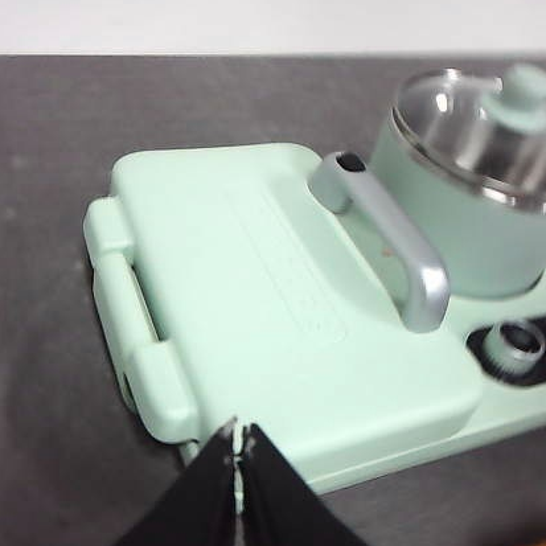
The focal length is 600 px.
<question>Relative to where the hand is now, is the knob at [514, 343] left or right?
A: left B: right</question>
<answer>B</answer>
<question>Find the gripper displacement, left-right and up-down in the camera view, that aligns it with the lid at [491, 134].
A: 17cm right and 3cm down B: 17cm left and 3cm up C: 17cm right and 3cm up D: 17cm left and 3cm down</question>
<answer>C</answer>
<question>Quick one: depth of the lid at [491, 134]?
A: 41cm B: 76cm</question>
<answer>A</answer>
